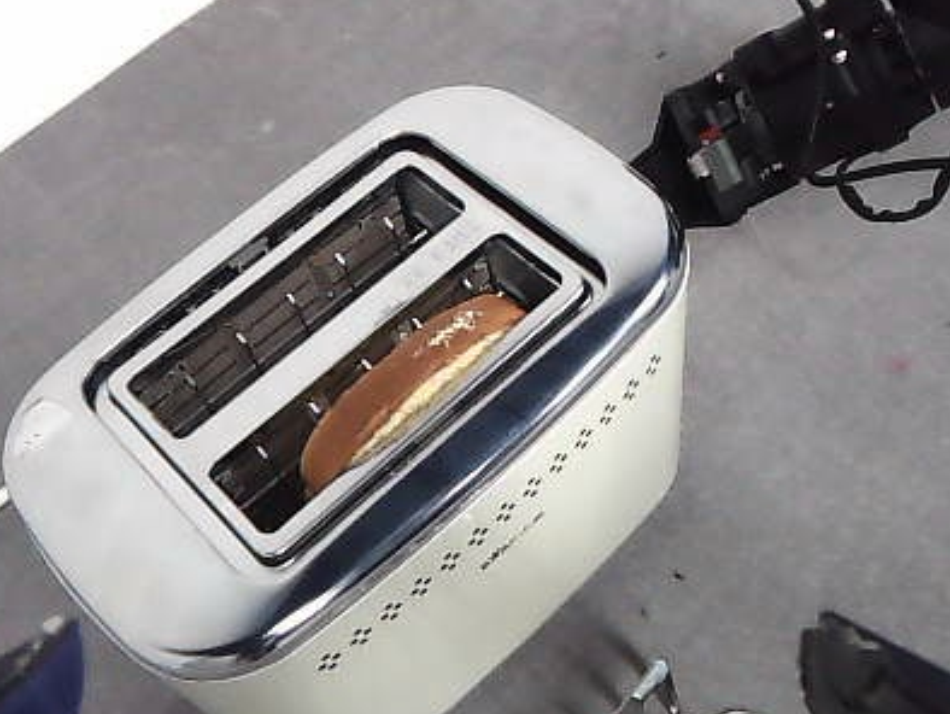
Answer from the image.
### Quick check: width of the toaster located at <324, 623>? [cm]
About 24 centimeters

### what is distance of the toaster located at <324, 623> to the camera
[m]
About 0.35 meters

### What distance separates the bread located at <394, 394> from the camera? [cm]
About 37 centimeters

